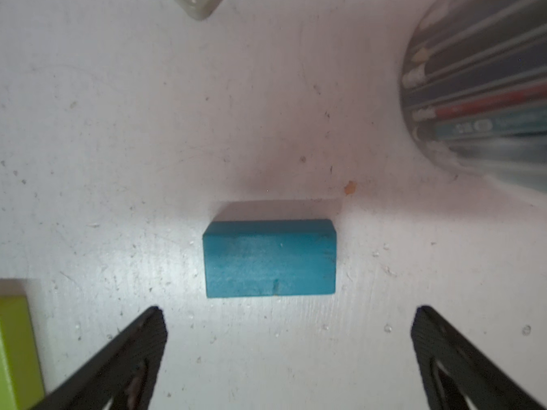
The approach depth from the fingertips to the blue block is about 3.0 cm.
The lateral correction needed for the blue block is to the left.
